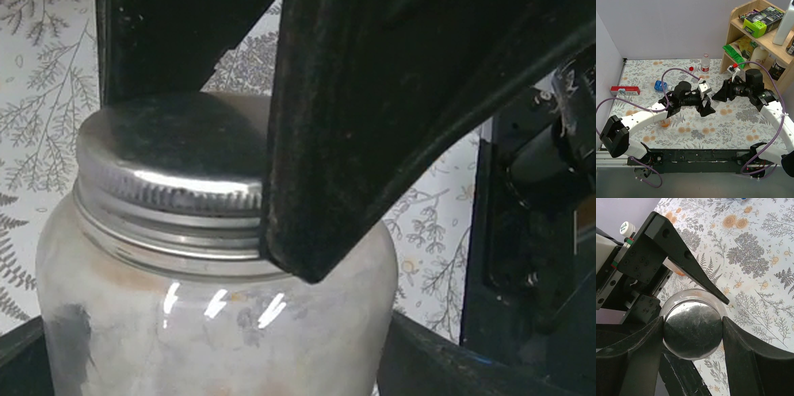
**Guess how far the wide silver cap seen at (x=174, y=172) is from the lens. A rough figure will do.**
8 cm

